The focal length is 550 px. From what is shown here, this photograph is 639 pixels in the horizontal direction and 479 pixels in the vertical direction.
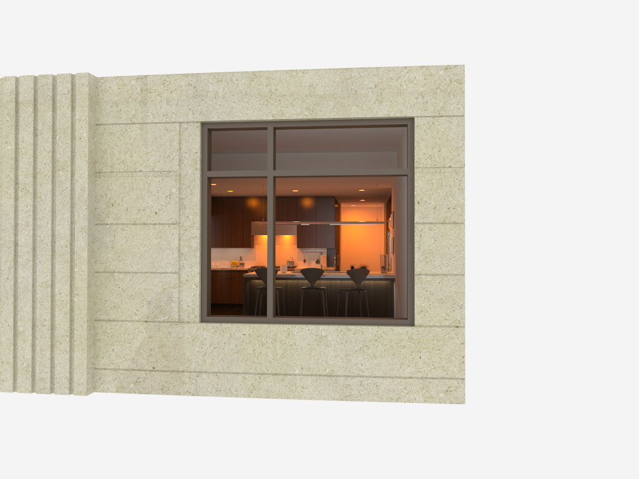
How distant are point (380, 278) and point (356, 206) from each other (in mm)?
6902

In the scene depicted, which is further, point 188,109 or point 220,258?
point 220,258

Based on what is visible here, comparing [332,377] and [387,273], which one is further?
[387,273]

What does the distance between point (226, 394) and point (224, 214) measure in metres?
7.53

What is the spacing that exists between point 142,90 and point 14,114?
1.47 metres

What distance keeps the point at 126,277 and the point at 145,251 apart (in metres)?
0.36

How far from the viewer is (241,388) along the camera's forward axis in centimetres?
594

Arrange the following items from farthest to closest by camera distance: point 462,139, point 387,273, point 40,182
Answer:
1. point 387,273
2. point 40,182
3. point 462,139

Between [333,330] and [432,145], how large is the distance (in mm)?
2199

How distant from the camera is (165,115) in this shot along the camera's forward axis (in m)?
6.08

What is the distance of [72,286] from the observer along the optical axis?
6082 millimetres

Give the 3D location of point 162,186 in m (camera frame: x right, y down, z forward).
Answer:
(-1.72, -0.59, 6.08)

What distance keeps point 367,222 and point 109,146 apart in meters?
5.33

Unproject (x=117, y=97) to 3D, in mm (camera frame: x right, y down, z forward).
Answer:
(-2246, -1580, 6157)

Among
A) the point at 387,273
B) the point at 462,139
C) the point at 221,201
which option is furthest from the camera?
the point at 221,201

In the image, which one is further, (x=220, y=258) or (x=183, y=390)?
(x=220, y=258)

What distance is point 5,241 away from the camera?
6162 millimetres

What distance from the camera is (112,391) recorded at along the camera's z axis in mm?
6127

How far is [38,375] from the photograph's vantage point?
609 cm

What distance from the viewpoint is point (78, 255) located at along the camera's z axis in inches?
238

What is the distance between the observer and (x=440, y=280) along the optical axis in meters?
5.74

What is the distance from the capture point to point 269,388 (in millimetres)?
5907

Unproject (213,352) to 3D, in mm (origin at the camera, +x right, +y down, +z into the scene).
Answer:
(-1151, 1218, 5985)
